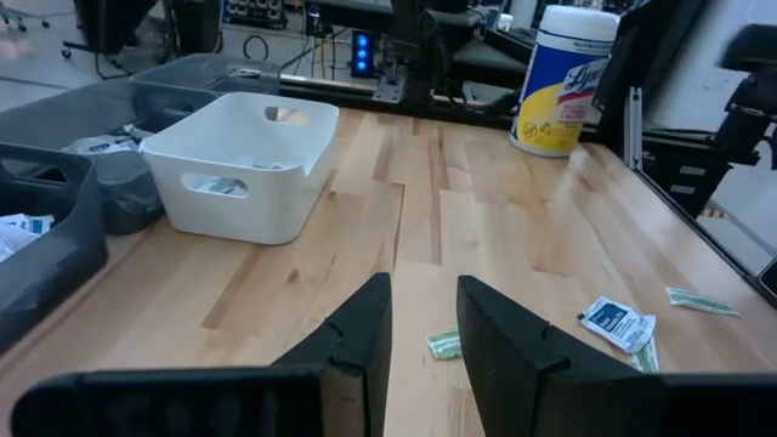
Query: distance from fingertips to the blue-printed packet at pixel (611, 319) in centimetres? A rough figure will do. Return JSON.
Result: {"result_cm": 29}
